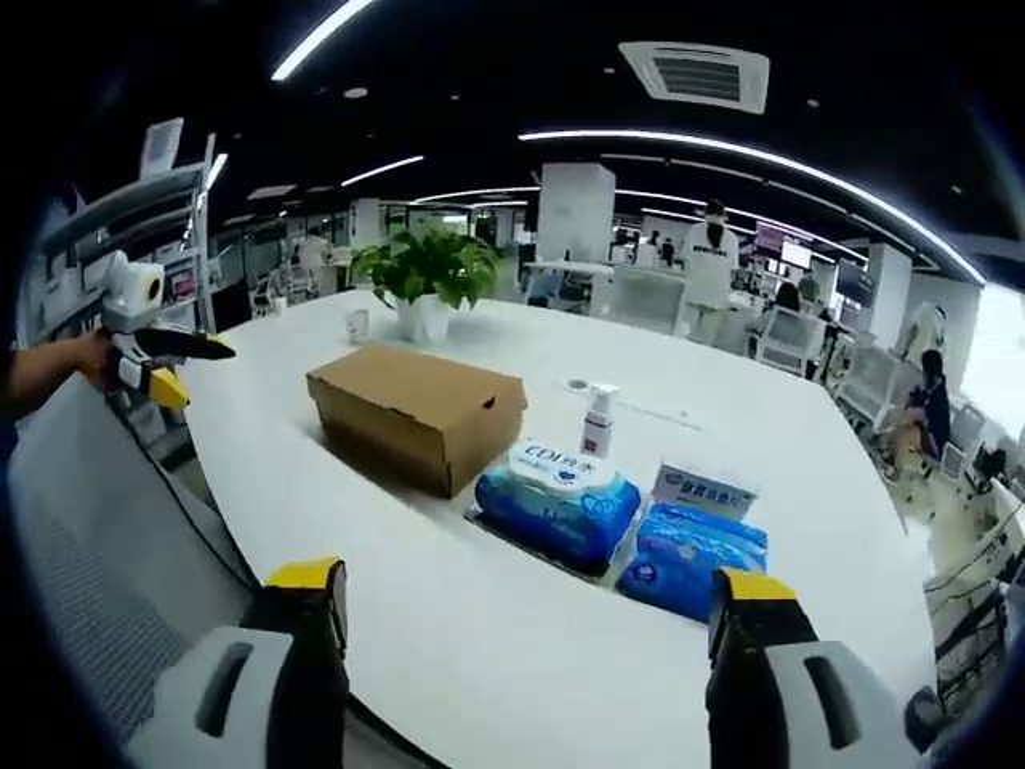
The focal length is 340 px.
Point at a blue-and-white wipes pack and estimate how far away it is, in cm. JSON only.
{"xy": [561, 503], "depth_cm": 28.7}
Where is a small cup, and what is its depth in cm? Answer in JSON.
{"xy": [357, 321], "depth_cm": 82.1}
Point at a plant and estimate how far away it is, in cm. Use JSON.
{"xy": [442, 263], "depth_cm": 74.6}
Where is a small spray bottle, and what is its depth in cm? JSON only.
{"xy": [596, 439], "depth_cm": 37.2}
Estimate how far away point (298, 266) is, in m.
4.313
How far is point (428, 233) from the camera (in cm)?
69.3
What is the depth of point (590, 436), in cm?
37.5
